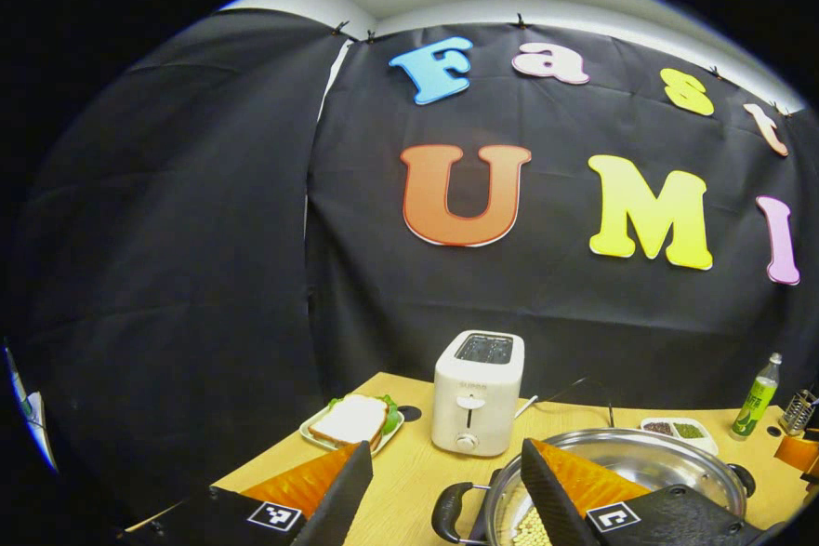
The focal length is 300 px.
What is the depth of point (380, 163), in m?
0.66
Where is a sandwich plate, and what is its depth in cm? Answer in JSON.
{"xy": [310, 437], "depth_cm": 37.9}
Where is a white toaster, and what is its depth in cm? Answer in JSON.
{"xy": [480, 363], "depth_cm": 40.6}
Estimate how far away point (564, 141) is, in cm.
57.8
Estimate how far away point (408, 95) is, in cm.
62.2
